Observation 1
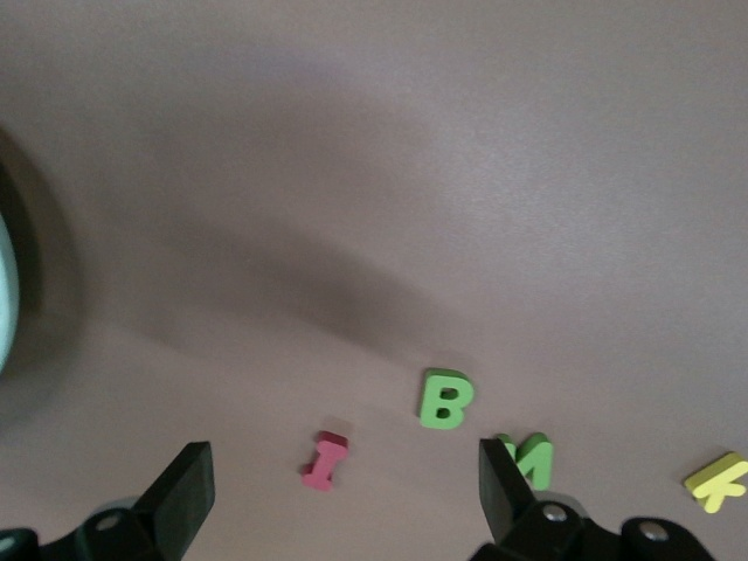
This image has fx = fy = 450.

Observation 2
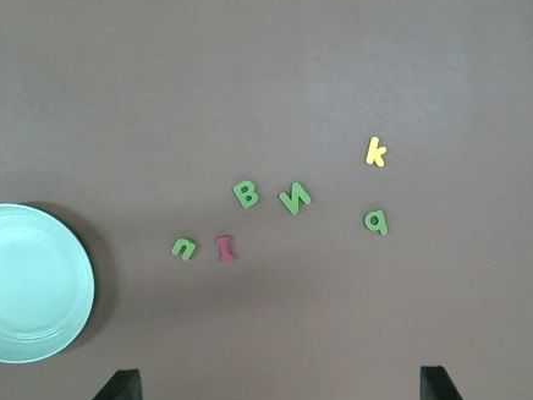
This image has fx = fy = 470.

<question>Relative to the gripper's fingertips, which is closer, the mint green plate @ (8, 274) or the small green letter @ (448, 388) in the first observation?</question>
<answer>small green letter</answer>
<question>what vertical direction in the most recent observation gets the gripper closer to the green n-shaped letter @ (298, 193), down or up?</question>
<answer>up</answer>
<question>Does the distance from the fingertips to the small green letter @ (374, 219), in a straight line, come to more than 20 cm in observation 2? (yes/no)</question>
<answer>Yes</answer>
